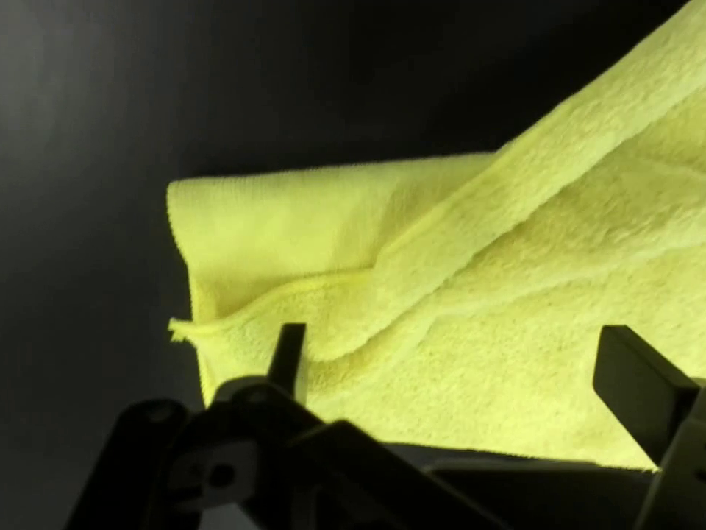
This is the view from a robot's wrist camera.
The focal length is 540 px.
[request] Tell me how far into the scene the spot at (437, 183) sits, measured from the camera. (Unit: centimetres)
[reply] Its depth is about 21.0 centimetres.
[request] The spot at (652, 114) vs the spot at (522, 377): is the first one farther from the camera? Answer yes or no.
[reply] no
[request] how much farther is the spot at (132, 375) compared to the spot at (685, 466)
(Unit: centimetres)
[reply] I'd say 19.6 centimetres.
